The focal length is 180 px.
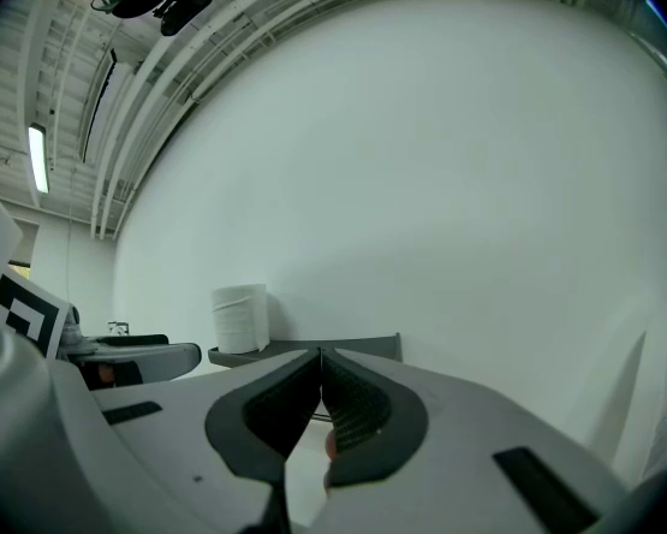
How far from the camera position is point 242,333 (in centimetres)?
24.7

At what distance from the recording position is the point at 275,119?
0.422m

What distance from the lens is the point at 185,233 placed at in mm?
530

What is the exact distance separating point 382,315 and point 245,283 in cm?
28.2

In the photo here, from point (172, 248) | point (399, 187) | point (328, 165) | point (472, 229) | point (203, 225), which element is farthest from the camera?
point (172, 248)

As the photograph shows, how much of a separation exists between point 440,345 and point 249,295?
27.9 cm

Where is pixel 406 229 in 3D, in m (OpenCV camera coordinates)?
(0.107, -0.054, 0.252)

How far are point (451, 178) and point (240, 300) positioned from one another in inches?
14.47

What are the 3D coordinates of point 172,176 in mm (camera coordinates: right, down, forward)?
(-939, -527, 760)

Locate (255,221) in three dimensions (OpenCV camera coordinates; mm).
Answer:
(-175, -101, 377)

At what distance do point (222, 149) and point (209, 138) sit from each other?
243 millimetres

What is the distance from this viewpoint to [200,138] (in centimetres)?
67.5

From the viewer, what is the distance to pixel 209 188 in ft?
1.658

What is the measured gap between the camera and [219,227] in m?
0.436

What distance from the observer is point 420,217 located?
0.810 ft

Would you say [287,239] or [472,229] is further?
[287,239]

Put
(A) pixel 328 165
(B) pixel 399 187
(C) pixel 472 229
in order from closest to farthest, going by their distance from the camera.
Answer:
(C) pixel 472 229, (B) pixel 399 187, (A) pixel 328 165

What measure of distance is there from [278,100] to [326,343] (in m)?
0.704

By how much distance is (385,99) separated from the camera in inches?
11.65

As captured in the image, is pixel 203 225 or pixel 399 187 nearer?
pixel 399 187

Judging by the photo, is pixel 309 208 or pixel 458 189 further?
pixel 309 208

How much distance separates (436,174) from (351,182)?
0.460ft

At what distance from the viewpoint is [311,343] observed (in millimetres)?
276
